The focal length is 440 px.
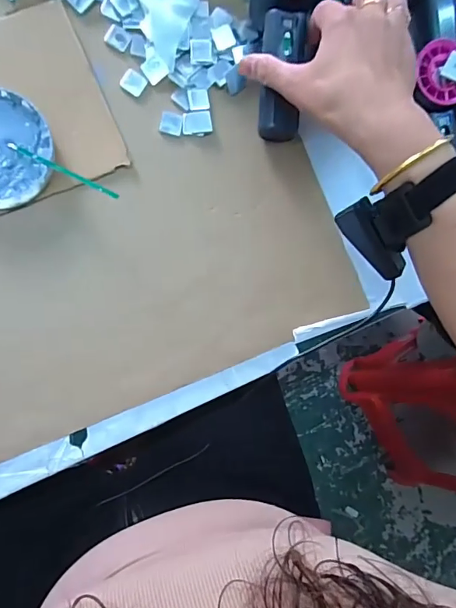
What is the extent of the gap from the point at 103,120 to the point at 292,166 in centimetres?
18.5

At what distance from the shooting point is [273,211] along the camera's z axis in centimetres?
43.9

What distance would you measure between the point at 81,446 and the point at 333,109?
1.127 ft

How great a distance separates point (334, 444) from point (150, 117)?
3.244 feet

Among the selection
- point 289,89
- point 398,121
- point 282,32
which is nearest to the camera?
point 398,121

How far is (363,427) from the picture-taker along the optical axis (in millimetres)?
1177

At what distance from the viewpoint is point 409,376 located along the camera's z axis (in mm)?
1045

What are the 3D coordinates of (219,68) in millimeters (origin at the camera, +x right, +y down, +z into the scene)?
(-9, -222, 446)

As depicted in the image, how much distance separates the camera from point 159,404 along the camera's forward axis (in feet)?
1.302

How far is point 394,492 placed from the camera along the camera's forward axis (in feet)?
3.853

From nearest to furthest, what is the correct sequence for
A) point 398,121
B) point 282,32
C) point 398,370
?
point 398,121, point 282,32, point 398,370

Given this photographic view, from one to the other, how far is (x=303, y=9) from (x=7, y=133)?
0.287 m

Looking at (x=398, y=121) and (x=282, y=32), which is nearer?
(x=398, y=121)

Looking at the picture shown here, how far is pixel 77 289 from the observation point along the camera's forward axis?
1.361 ft

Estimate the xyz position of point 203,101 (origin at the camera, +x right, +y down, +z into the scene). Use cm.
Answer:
(-2.5, -19.0, 44.1)

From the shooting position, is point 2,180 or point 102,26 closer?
point 2,180

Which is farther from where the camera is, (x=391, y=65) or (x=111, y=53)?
(x=111, y=53)

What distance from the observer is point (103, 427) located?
385mm

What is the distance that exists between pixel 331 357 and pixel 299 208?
32.48 inches

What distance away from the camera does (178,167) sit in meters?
0.429

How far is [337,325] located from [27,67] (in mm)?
372

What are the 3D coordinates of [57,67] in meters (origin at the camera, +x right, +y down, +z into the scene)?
(-0.157, -0.215, 0.421)

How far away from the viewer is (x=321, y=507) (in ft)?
3.737
